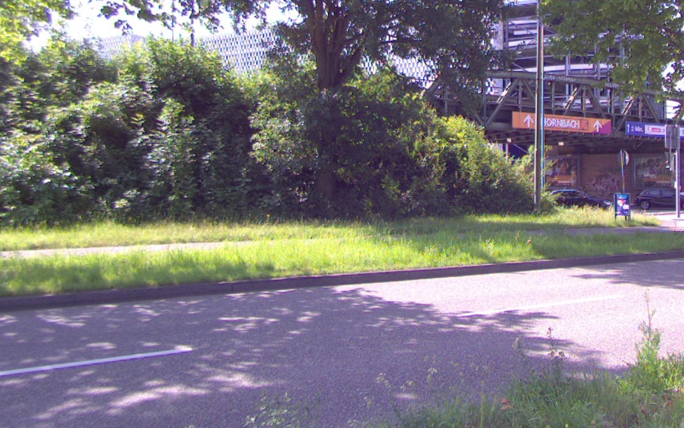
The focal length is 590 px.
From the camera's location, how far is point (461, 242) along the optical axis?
11.9 m

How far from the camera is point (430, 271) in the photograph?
1043cm

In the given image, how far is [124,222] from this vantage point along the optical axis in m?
19.1

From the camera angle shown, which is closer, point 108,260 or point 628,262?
point 108,260

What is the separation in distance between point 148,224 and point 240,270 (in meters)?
10.5

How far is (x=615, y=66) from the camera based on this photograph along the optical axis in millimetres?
19177

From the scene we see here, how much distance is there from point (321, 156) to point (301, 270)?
11.7 meters

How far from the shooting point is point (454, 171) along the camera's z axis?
24.9 metres

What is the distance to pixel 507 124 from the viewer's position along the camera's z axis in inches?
1457

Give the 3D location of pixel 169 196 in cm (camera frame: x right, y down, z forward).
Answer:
(-568, -59, 2064)

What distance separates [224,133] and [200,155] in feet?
5.78

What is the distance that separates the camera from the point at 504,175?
2583 centimetres

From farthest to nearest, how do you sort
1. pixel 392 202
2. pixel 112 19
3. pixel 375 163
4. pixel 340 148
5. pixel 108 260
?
pixel 375 163
pixel 392 202
pixel 340 148
pixel 112 19
pixel 108 260

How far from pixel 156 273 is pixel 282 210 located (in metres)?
12.8

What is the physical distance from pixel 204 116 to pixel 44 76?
5.96m

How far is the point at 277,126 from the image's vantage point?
807 inches

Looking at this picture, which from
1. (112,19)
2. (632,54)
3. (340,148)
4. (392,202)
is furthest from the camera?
(392,202)

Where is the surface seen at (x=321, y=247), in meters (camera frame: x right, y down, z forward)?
(-0.35, 0.58, 11.01)

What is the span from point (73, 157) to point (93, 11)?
1258cm

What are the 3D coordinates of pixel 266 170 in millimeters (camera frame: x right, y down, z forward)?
(-2978, -1725, 24418)

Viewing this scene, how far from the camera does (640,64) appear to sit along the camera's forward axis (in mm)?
17986

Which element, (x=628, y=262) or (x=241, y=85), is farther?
(x=241, y=85)

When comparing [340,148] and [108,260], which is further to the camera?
[340,148]
